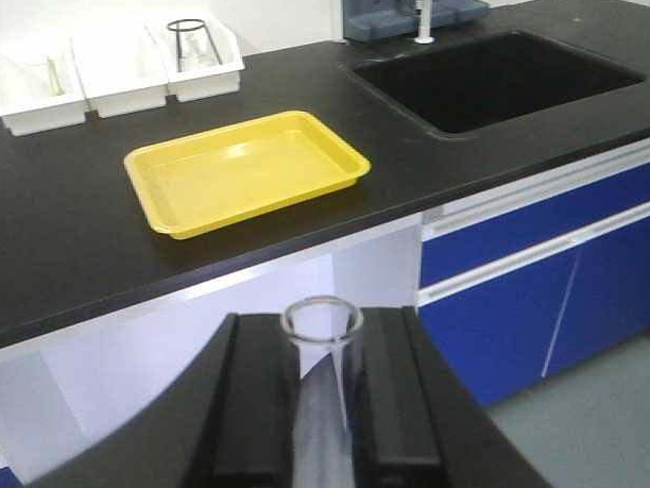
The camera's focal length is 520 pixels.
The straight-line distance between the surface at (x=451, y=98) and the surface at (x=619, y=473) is 1.0 meters.
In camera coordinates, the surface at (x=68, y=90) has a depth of 1.1 meters.
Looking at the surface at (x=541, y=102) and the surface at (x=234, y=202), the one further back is the surface at (x=541, y=102).
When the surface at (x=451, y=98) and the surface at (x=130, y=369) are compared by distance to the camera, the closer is the surface at (x=130, y=369).
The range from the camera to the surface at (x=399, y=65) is 1.2 meters.
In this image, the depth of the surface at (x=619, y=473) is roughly 1.2 meters.
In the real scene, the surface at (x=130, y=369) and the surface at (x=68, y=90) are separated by 0.6 meters, point to point.
